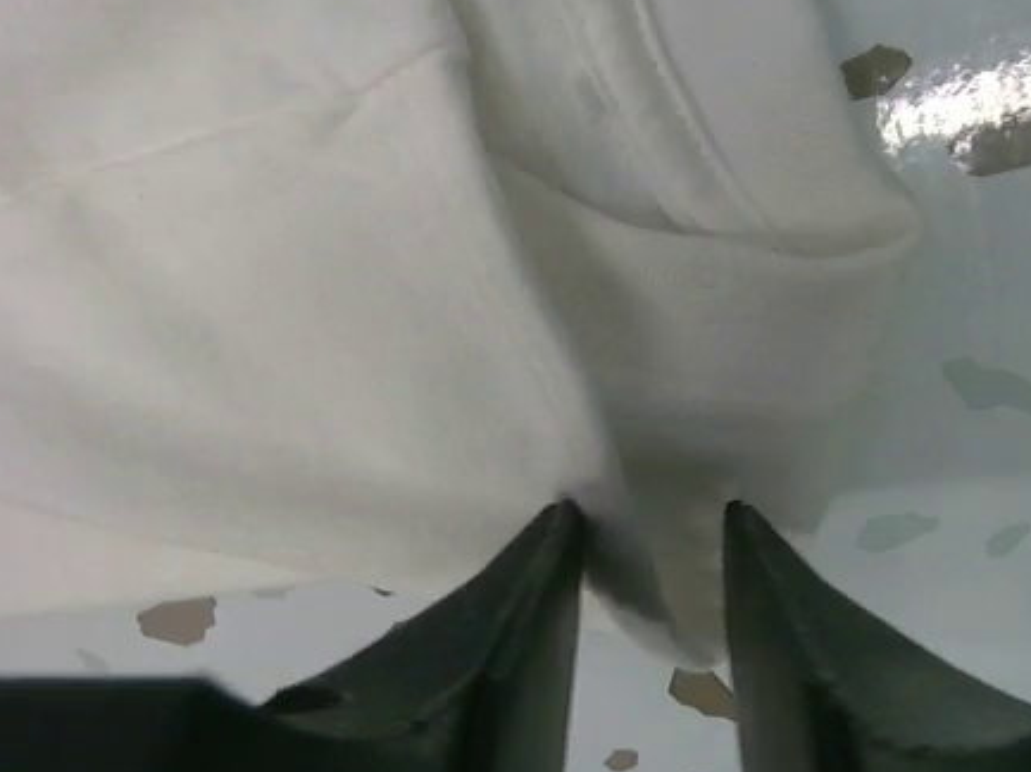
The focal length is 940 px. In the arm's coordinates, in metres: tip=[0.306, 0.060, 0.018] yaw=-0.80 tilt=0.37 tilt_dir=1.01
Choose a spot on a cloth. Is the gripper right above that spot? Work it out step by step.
Cloth: pixel (365, 196)
Where the gripper would land: (652, 502)
Offset right in the picture ≈ -0.040 m
Offset up in the picture ≈ 0.051 m
Picture right, in the arm's axes = (cos(yaw), sin(yaw)) = (cos(-0.80), sin(-0.80)) = (0.697, -0.717)
Picture up, in the arm's axes = (-sin(yaw), cos(yaw)) = (0.717, 0.697)
Move = offset right × picture right + offset up × picture up = -0.040 × (0.697, -0.717) + 0.051 × (0.717, 0.697) = (0.009, 0.064) m
Target = tip + move = (0.306, 0.060) + (0.009, 0.064) = (0.315, 0.124) m
Length of the move = √(0.009² + 0.064²) = 0.065 m
Lined up (within 0.02 m)? 0.065 ≥ 0.02, so no
